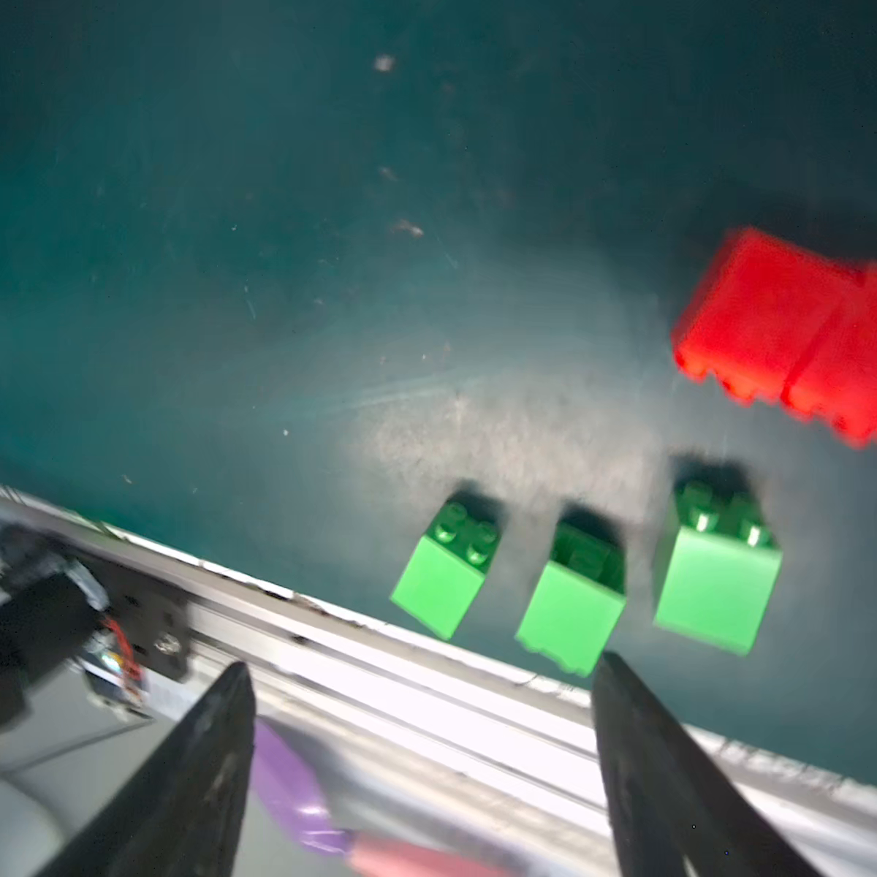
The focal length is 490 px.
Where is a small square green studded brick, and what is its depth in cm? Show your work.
Location: (718, 549)
Edge pixels: (694, 638), (738, 495)
Size in the image = √((738 − 694)² + (638 − 495)²) = 150 px
Actual size ≈ 5.2 cm
Distance from the camera = focal length × actual size / size in the image = 490 × 5.2 / 150 = 17.0 cm
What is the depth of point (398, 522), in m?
0.255
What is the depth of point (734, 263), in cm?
14.7
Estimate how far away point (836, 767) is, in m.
0.203
